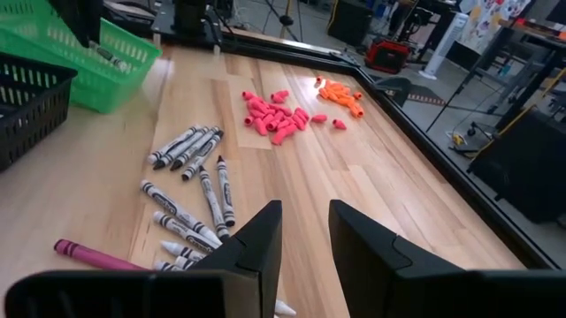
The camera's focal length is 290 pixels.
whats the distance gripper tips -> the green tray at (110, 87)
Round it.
Close to 28 cm.
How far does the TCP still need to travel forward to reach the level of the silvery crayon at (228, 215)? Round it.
12 cm more.
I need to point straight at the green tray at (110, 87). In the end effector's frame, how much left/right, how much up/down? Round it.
To center the green tray at (110, 87) on the tool axis, the gripper moves 19 cm left and 2 cm up.
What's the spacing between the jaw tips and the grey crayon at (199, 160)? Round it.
The gap is 20 cm.
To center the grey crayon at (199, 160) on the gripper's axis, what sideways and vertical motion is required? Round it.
Move the gripper 9 cm left and 5 cm down.
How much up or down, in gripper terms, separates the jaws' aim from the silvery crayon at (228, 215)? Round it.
You need 8 cm down.
